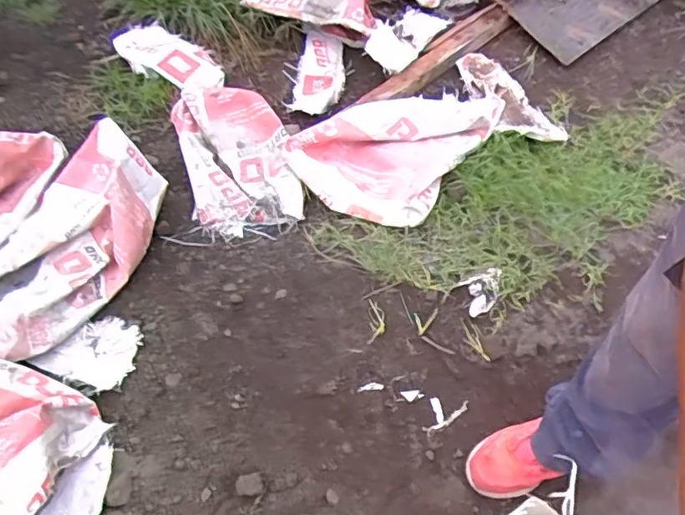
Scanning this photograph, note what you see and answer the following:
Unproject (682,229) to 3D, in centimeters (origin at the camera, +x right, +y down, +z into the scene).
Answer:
(34.4, -2.8, 54.9)

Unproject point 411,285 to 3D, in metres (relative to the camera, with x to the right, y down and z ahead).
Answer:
(0.140, 0.057, 1.102)

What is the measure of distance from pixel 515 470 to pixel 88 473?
0.691 meters

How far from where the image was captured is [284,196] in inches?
47.17

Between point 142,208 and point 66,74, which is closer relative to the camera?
point 142,208

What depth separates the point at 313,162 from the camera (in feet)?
3.944

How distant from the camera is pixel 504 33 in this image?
1448 mm

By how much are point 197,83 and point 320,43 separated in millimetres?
327

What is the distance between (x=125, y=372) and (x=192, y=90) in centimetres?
68.5

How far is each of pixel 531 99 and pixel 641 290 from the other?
90.5 centimetres

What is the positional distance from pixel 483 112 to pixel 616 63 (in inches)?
15.91

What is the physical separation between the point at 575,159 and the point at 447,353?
590 millimetres

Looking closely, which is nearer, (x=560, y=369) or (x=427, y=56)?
(x=560, y=369)

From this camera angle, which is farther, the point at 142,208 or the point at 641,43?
the point at 641,43

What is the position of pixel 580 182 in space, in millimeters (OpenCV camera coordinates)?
(532, -167, 1212)

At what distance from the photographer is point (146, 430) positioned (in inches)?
36.81

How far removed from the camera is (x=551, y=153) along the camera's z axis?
127.6 cm

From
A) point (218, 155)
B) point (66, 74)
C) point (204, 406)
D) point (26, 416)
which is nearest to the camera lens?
point (26, 416)

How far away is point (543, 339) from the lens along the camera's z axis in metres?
1.041

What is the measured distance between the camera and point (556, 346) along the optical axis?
1033 mm

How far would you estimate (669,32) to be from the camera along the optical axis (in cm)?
143.7

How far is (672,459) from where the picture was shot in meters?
0.931

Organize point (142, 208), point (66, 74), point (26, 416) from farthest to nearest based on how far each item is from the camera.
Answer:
point (66, 74), point (142, 208), point (26, 416)
